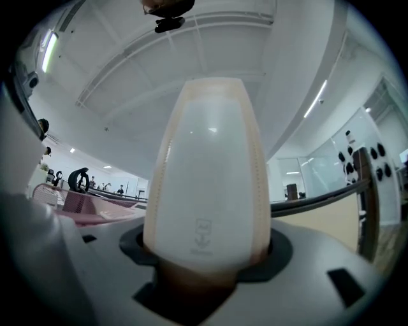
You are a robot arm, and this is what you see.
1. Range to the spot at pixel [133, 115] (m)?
2.752 metres, roughly.
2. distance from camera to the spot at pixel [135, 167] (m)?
4.540 metres.
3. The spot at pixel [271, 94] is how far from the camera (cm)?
Roughly 152.9 centimetres.
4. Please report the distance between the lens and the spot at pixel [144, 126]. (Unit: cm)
Depth: 329.9 centimetres.
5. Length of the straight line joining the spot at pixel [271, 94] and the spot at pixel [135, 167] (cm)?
About 618.1 centimetres, straight-line.
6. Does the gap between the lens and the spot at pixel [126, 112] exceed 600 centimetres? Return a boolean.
false
